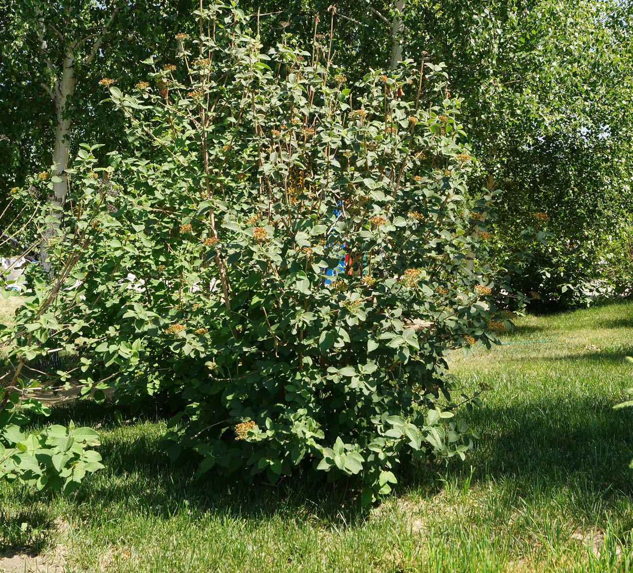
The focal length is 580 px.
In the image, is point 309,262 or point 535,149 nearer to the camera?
point 309,262

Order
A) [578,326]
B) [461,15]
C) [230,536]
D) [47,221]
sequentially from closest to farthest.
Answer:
[230,536]
[47,221]
[461,15]
[578,326]

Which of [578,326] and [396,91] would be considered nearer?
[396,91]

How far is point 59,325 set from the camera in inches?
124

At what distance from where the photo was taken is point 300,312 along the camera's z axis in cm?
291

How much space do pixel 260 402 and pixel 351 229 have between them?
1.11 meters

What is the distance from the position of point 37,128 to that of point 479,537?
811 centimetres

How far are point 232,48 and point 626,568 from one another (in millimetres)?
3272

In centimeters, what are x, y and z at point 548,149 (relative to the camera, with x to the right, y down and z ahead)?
(452, -266, 1131)

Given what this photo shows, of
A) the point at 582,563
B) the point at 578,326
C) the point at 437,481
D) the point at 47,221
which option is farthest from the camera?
the point at 578,326

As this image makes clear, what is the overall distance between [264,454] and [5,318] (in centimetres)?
1317

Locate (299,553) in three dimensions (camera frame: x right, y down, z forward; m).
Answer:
(-0.08, 1.23, 2.68)

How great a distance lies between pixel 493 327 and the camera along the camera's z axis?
336cm

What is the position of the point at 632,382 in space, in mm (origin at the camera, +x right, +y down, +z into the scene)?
(2767, 844, 5086)

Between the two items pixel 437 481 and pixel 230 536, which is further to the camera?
pixel 437 481

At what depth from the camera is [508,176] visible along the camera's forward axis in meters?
11.8

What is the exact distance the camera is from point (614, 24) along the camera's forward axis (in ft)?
40.7

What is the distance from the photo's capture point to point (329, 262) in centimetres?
297

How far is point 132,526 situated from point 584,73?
1111 cm

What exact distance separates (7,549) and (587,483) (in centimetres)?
300

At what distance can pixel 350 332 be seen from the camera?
3105 mm

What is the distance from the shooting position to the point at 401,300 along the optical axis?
3.03 metres

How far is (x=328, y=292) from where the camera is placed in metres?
2.87
